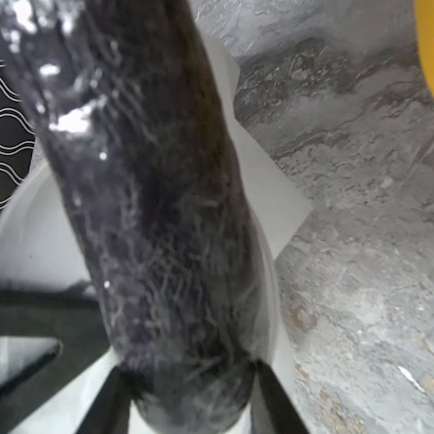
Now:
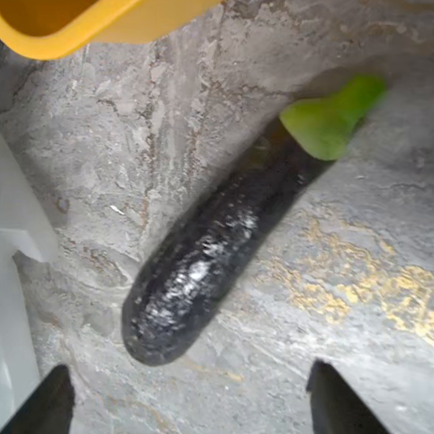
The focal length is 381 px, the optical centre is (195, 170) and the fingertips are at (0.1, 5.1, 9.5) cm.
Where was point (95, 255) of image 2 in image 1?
[341, 415]
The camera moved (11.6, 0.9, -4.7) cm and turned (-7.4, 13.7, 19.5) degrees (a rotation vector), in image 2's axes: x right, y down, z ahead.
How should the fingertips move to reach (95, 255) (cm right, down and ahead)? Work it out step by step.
In image 1: (341, 415)
Lens distortion: small
Without the rotation = (341, 415) rotated by (7.4, -13.7, -19.5) degrees = (294, 297)
Parallax in x = 294 − 95 = 199 px
Pixels from centre = 294 − 195 = 99 px
Depth = (focal length × move right − pixels from centre × move ahead) ÷ parallax = (381 × 11.6 − 99 × (-4.7)) ÷ 199 = (4419.6 − (-465.3)) ÷ 199 = 4884.9 ÷ 199 = 24.5 cm
Right of the camera ≈ -6.4 cm
Down from the camera ≈ 5.1 cm
Offset = (right, down, depth) − fingertips = (-6.4, 5.1, 24.5) − (0.1, 5.1, 9.5) = (-6.5, 0.0, 15.0) cm
Between the fingers? no
